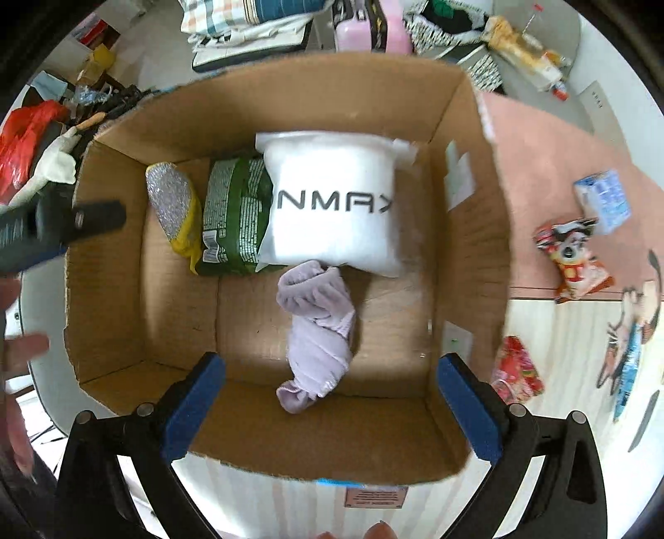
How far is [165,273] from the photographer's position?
0.784ft

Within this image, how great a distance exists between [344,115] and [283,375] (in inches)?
9.06

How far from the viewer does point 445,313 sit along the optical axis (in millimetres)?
184

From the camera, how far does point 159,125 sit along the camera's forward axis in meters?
0.16

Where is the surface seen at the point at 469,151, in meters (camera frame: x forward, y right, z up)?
(0.130, 0.089, 0.082)

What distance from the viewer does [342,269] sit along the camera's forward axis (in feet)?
0.70

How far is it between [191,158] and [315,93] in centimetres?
16.1

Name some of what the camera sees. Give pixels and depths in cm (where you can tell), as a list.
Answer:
- pink table cover (552, 166)
- green packet (232, 215): 18.9 cm
- lilac cloth (317, 336): 17.4 cm
- open cardboard box (290, 95): 14.8 cm
- blue carton (604, 200)

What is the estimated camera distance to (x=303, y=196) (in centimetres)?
15.7

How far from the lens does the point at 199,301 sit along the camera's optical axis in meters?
0.23

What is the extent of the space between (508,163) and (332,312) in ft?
0.77

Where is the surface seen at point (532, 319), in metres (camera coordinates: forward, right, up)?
(0.199, 0.207, -0.039)

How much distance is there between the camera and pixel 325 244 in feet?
0.54

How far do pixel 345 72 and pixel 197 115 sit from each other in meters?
0.12

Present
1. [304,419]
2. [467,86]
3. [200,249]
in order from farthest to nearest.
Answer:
[200,249], [304,419], [467,86]

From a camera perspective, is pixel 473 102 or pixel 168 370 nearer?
pixel 473 102

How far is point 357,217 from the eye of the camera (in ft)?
0.52
